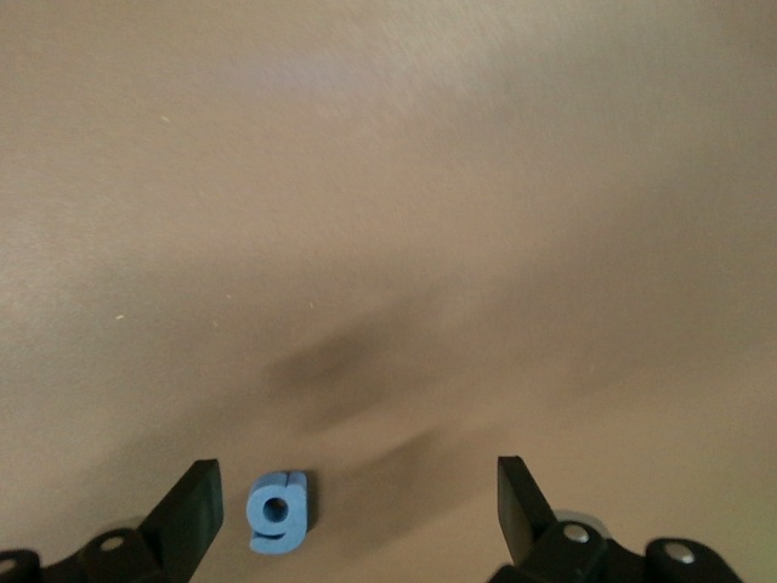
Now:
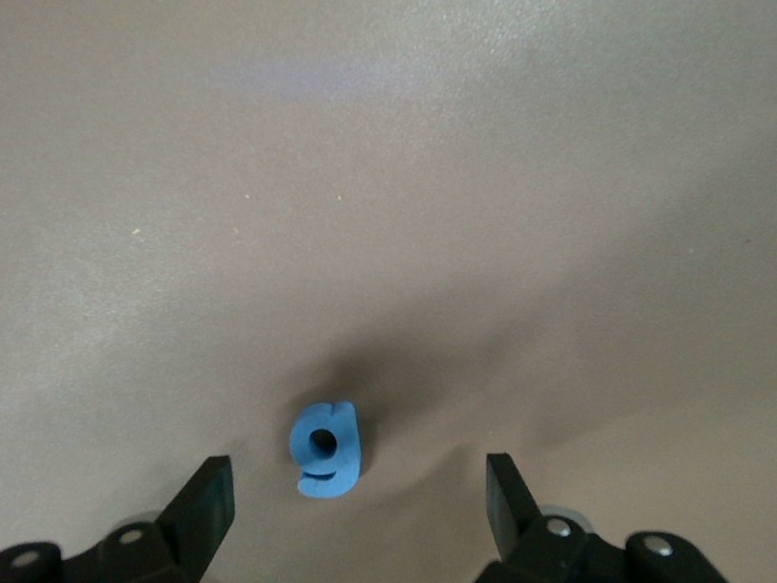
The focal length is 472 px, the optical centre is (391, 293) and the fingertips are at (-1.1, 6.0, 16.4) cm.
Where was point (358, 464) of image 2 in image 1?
[306, 527]
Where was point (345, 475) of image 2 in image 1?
[293, 535]
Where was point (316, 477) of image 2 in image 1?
[267, 537]
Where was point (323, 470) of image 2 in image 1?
[274, 531]
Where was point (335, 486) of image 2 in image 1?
[285, 544]
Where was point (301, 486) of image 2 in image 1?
[253, 544]
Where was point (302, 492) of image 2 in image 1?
[254, 549]
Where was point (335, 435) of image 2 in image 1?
[287, 502]
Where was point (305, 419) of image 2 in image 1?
[262, 489]
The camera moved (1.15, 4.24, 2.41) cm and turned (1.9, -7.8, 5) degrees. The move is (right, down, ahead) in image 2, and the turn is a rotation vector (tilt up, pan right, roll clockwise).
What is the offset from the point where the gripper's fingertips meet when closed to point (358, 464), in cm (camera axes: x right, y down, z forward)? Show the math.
In image 1: (306, 527)
Lens distortion: small
With the camera's turn undone = (306, 527) rotated by (-1.9, 7.8, -5) degrees = (392, 548)
Shift in y = 548 − 464 = 84 px
Pixels from centre = 548 − 293 = 255 px
Depth = (focal length × move down − pixels from centre × move ahead) / shift = (472 × 4.24 − 255 × 2.41) / 84 = (2001.28 − 614.55) / 84 = 1386.73 / 84 = 16.5 cm
Right of the camera = (x − centre x) × depth / focal length = (358 − 391) × 16.5 / 472 = -1.2 cm
Down from the camera = (y − centre y) × depth / focal length = (464 − 293) × 16.5 / 472 = 6.0 cm
From the fingertips = (right, down, depth) − fingertips = (-1.2, 6.0, 16.5) − (-1.1, 6.0, 16.4) = (-0.1, 0.0, 0.1) cm
Would the fingertips close on that exact spot? yes
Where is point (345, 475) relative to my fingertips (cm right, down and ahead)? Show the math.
In image 1: (293, 535)
Lens distortion: small
With the camera's turn undone = (293, 535) rotated by (-1.9, 7.8, -5) degrees = (379, 556)
Shift in y = 556 − 475 = 81 px
Pixels from centre = 556 − 293 = 263 px
Depth = (focal length × move down − pixels from centre × move ahead) / shift = (472 × 4.24 − 263 × 2.41) / 81 = (2001.28 − 633.83) / 81 = 1367.45 / 81 = 16.9 cm
Right of the camera = (x − centre x) × depth / focal length = (345 − 391) × 16.9 / 472 = -1.6 cm
Down from the camera = (y − centre y) × depth / focal length = (475 − 293) × 16.9 / 472 = 6.5 cm
From the fingertips = (right, down, depth) − fingertips = (-1.6, 6.5, 16.9) − (-1.1, 6.0, 16.4) = (-0.5, 0.5, 0.5) cm
Would the fingertips close on that exact spot? yes
